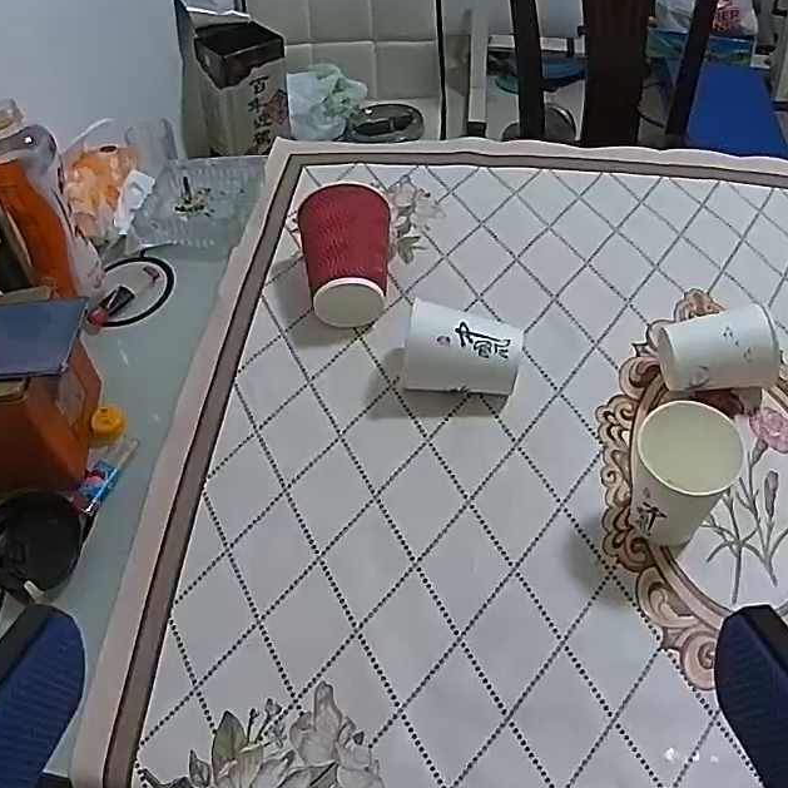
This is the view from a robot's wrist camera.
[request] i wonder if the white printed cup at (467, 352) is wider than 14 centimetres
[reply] no
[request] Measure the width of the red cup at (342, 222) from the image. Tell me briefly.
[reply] A gripper closing on the red cup at (342, 222) needs an opening of about 7.4 centimetres.
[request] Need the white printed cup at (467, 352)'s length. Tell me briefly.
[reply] Taking its longest dimension, the white printed cup at (467, 352) measures about 8.9 centimetres.
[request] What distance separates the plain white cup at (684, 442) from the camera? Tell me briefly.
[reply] In this image, the depth of the plain white cup at (684, 442) is roughly 48.3 centimetres.
